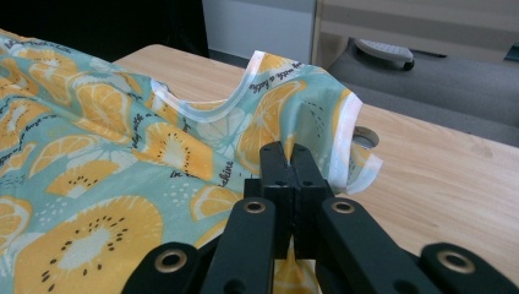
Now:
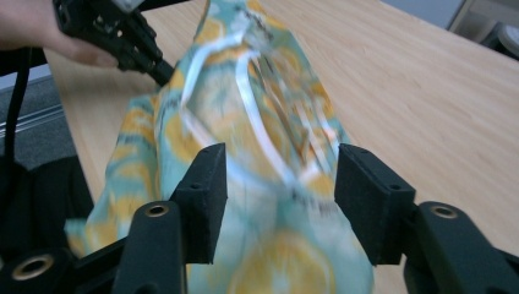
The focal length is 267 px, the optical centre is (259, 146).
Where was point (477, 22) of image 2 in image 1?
[333, 39]
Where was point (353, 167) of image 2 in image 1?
on the gripper
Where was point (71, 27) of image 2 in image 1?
out of view
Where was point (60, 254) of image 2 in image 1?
on the gripper
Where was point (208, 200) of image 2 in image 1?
on the gripper
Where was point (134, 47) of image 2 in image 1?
out of view
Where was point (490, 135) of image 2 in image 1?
hidden
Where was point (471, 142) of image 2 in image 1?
hidden
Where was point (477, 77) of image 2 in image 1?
hidden
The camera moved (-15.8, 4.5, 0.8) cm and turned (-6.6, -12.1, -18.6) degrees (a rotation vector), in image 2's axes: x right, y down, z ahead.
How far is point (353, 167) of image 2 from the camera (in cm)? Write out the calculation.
Match in image 1: it moves with the camera, so can't triangulate
Depth by eye: about 8.9 cm
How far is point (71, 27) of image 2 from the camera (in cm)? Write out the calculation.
Match in image 1: out of view, so can't triangulate
Depth by eye: about 23.5 cm
